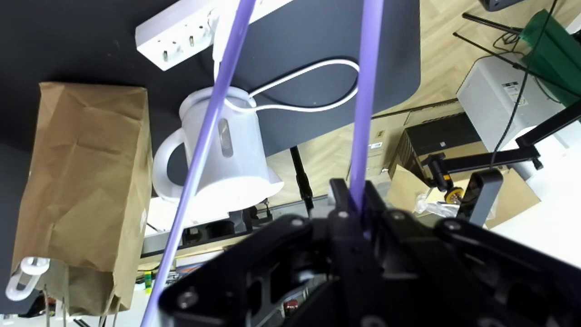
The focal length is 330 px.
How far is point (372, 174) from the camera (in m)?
3.168
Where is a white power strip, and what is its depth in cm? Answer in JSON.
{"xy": [174, 38], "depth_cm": 41.8}
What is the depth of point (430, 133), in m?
2.428
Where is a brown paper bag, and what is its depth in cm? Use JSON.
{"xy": [86, 185], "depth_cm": 37.7}
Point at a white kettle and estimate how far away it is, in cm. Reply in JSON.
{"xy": [244, 156], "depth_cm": 50.7}
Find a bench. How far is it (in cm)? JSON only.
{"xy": [395, 59], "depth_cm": 60.5}
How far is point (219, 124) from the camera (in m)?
0.520
